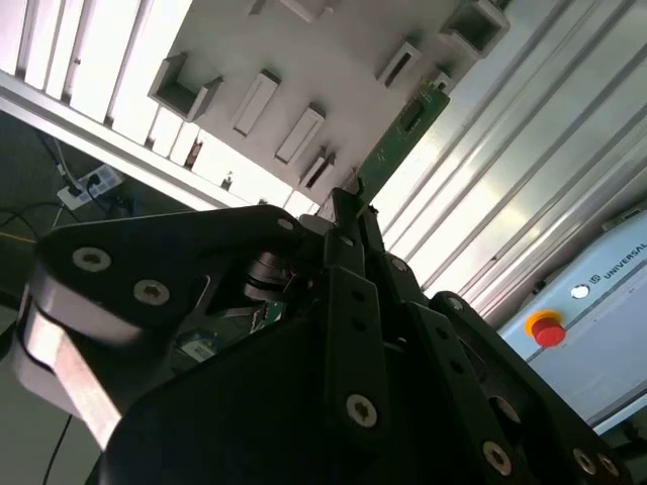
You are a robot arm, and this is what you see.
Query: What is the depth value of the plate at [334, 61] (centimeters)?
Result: about 32.3 cm
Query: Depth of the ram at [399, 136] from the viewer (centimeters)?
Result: about 16.0 cm
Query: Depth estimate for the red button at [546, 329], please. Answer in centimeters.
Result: about 39.3 cm
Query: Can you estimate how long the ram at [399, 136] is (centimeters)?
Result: about 4.6 cm
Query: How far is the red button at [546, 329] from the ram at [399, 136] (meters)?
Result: about 0.328 m
